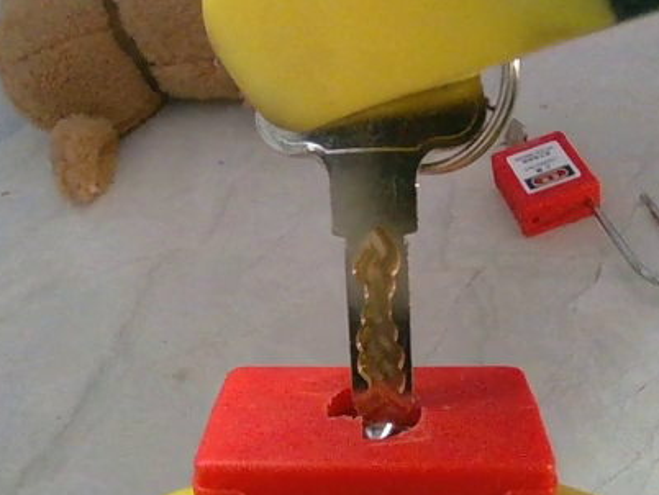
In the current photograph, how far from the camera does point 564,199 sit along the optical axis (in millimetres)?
293

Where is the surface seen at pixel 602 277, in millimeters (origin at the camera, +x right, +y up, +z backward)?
(121, -13, -277)

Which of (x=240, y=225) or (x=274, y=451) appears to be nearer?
(x=274, y=451)

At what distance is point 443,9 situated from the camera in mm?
44

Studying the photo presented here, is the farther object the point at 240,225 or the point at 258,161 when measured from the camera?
the point at 258,161

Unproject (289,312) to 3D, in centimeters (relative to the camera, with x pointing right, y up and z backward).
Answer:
(-2.0, -3.2, -32.2)

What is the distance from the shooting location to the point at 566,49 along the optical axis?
15.89 inches

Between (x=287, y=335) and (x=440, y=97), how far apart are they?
0.837ft

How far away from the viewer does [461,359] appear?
10.68 inches

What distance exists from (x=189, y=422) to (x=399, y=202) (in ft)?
0.81

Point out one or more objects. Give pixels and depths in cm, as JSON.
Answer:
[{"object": "worktop", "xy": [71, 341], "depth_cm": 35.7}, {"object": "red padlock", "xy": [369, 448], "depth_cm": 6.6}]

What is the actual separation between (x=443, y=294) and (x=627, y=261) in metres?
0.08

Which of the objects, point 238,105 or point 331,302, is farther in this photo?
point 238,105

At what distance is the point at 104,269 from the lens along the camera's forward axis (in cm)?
39.3

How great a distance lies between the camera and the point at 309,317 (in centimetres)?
31.6

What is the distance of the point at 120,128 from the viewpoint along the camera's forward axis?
18.80 inches

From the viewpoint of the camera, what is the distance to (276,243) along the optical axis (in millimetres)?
361

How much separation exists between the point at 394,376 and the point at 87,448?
27.2cm
